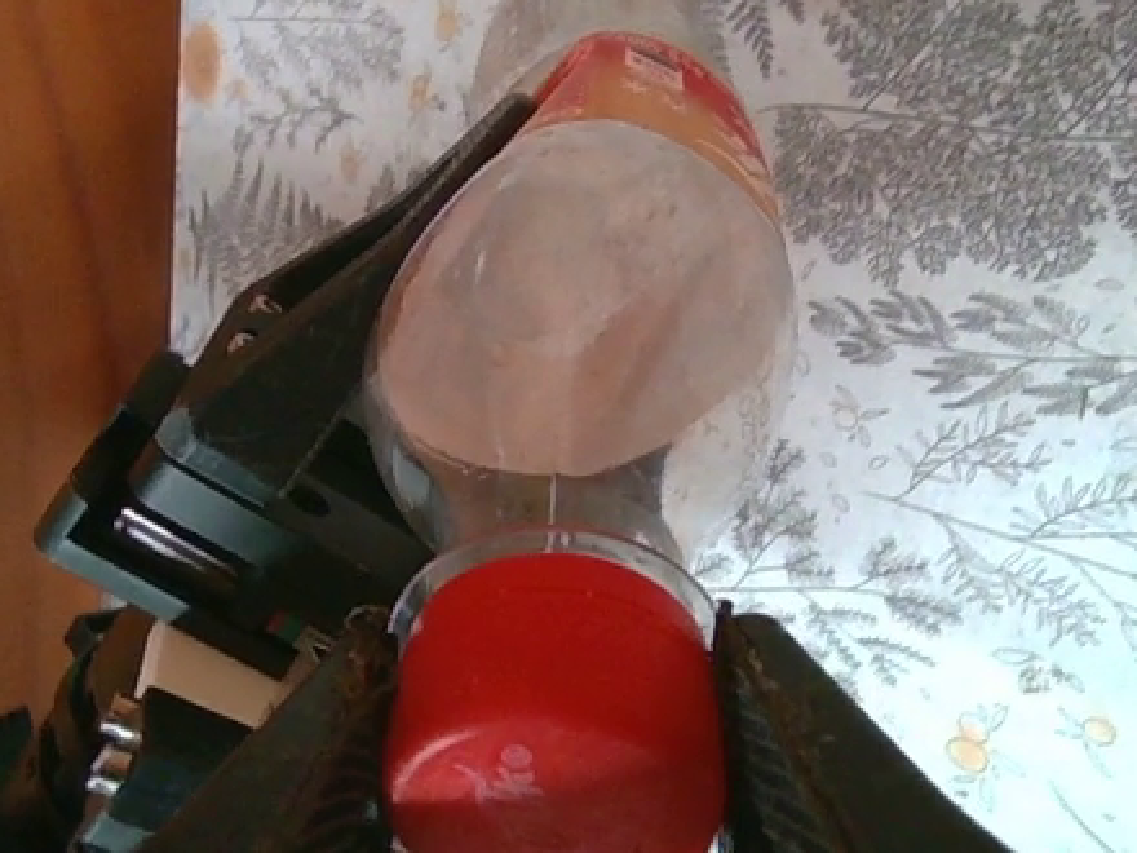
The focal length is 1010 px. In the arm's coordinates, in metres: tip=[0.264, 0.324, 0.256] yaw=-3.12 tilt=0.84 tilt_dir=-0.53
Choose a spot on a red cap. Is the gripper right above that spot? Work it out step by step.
Red cap: at (551, 753)
Where the gripper would land: (552, 672)
Error right in the image: about 0.009 m
Error up in the image: about -0.001 m
Image right, in the arm's axes = (cos(yaw), sin(yaw)) = (cos(-3.12), sin(-3.12)) = (-1.000, -0.022)
Image up, in the arm's axes = (-sin(yaw), cos(yaw)) = (0.022, -1.000)
Move = error right * image right + error up * image up = 0.009 * (-1.000, -0.022) + (-0.001) * (0.022, -1.000) = (-0.009, 0.001) m
Goal = tip + move = (0.264, 0.324) + (-0.009, 0.001) = (0.255, 0.325) m
Distance to move = sqrt((-0.009)^2 + 0.001^2) = 0.009 m
Lined up (within 0.02 m)? 0.009 < 0.02, so yes
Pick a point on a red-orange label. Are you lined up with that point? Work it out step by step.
Red-orange label: at (657, 96)
Where the gripper would land: (552, 672)
Error right in the image: about -0.029 m (as if seen from straight overhead; perspective puts the point's pixel right of the landing spot)
Error up in the image: about 0.064 m
Image right, in the arm's axes = (cos(yaw), sin(yaw)) = (cos(-3.12), sin(-3.12)) = (-1.000, -0.022)
Image up, in the arm's axes = (-sin(yaw), cos(yaw)) = (0.022, -1.000)
Move = error right * image right + error up * image up = -0.029 * (-1.000, -0.022) + 0.064 * (0.022, -1.000) = (0.030, -0.063) m
Goal = tip + move = (0.264, 0.324) + (0.030, -0.063) = (0.294, 0.261) m
Distance to move = sqrt(0.030^2 + (-0.063)^2) = 0.070 m
Lined up (within 0.02 m)? 0.070 >= 0.02, so no
